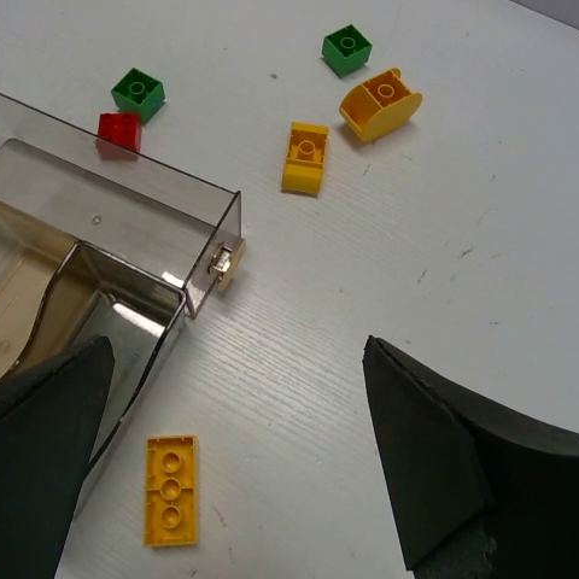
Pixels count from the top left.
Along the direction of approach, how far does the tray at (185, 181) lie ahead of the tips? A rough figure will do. 8 inches
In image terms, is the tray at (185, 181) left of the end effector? yep
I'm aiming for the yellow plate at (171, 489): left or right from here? left
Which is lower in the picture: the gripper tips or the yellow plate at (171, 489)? the yellow plate at (171, 489)
